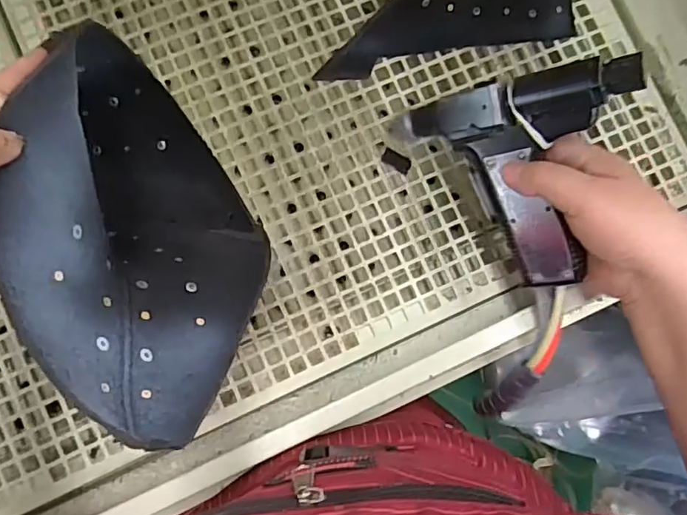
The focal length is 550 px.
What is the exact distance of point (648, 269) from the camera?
296 mm

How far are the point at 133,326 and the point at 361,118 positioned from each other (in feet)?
0.757

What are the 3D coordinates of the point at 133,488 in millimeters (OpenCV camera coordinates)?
(-144, 158, 374)

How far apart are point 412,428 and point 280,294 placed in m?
0.131

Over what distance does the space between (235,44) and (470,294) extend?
26.0 cm

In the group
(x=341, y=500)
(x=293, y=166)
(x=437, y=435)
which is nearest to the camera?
(x=341, y=500)

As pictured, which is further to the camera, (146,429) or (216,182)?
(216,182)

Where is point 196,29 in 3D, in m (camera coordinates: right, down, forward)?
(-0.112, -0.174, 0.418)

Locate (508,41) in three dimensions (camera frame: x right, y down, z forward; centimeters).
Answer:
(13.1, -17.3, 43.7)

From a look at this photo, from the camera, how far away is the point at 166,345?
29.4 cm

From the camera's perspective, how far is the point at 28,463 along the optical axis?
37.4 cm

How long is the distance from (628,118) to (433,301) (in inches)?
8.58

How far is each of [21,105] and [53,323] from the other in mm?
98

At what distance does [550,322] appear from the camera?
35.8cm

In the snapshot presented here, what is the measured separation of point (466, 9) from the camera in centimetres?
43.2

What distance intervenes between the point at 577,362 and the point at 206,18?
2.168 ft

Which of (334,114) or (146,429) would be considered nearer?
(146,429)

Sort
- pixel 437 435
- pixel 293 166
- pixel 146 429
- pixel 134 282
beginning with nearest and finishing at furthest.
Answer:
pixel 146 429, pixel 134 282, pixel 437 435, pixel 293 166

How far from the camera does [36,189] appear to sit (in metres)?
0.242

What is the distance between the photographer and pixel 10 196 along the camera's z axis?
0.233 meters

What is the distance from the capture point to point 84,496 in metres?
0.375

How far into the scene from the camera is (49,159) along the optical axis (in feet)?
0.816

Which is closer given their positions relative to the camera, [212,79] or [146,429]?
[146,429]
